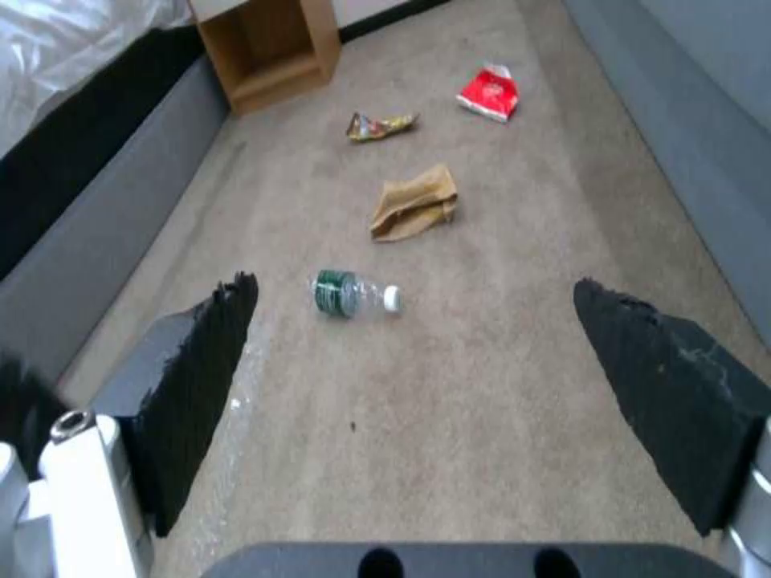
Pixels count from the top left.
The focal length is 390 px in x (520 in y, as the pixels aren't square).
I'm curious how long the bottle is. Roughly is fine. Say it as you would aloud. -> sixteen centimetres
Which object lies further away from the lens, the snack wrapper or the brown paper? -> the snack wrapper
Which one is closer up, the bottle or the red packet? -> the bottle
